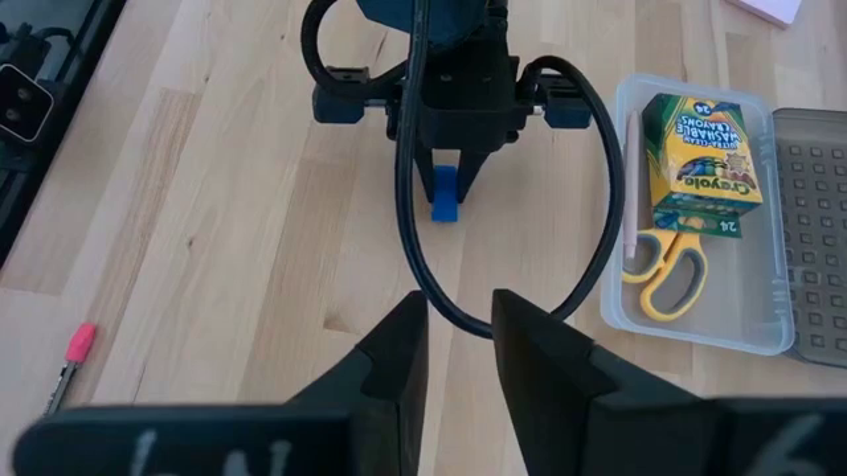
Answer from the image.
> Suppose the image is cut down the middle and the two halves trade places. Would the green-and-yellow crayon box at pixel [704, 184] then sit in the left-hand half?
Yes.
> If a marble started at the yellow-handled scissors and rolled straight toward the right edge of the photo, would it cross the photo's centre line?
No.
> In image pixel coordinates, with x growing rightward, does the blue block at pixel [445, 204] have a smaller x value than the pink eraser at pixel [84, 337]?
No.
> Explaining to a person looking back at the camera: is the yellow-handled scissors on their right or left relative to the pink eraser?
Left.
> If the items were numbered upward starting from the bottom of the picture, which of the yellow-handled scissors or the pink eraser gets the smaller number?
The pink eraser.
